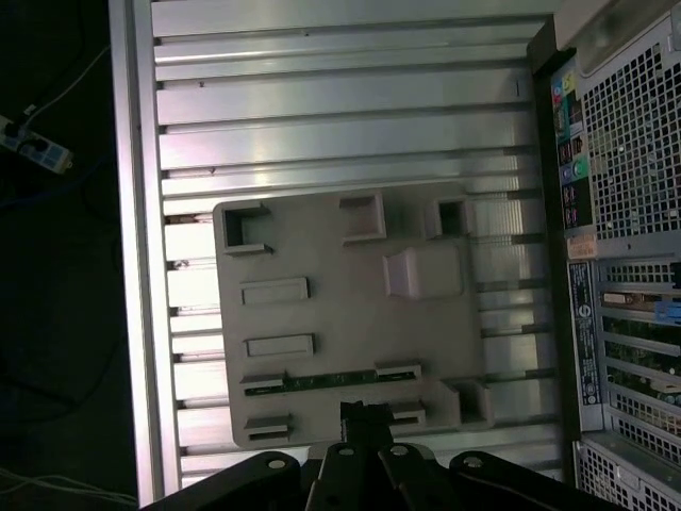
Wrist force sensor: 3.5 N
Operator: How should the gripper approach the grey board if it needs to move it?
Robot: Grip it gently by an outer edge and avoid pressing on the raised parts.
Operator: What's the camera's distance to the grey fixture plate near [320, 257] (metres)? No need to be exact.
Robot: approximately 0.36 meters
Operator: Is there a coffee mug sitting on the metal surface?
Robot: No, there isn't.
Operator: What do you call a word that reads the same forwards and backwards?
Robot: A palindrome.
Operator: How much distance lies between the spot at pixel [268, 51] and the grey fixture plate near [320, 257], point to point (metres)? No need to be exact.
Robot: approximately 0.19 meters
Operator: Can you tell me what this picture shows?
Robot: A gripper reaches over a grey board with raised slots and blocks on a ribbed metal surface, with a computer case on the right and cables on the dark floor to the left.
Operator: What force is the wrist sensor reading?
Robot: 3.5 N
